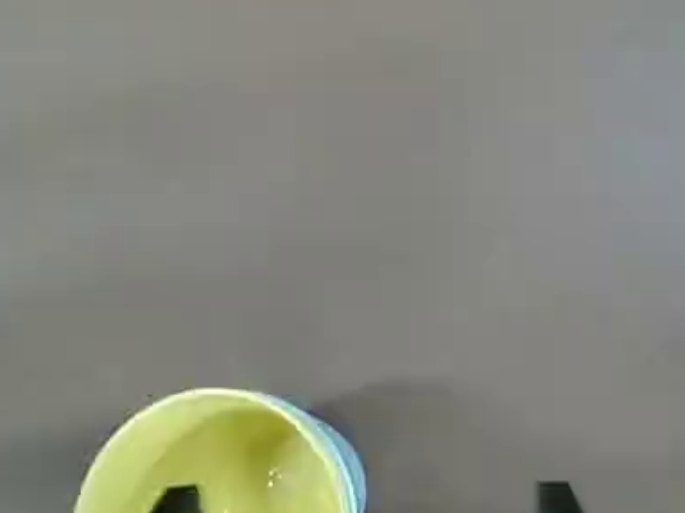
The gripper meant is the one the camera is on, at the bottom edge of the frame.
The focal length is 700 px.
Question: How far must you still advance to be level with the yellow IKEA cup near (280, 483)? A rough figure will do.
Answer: 10 centimetres

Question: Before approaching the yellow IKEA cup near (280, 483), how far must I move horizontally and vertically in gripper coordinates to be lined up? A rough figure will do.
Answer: 4 centimetres left, then 4 centimetres down

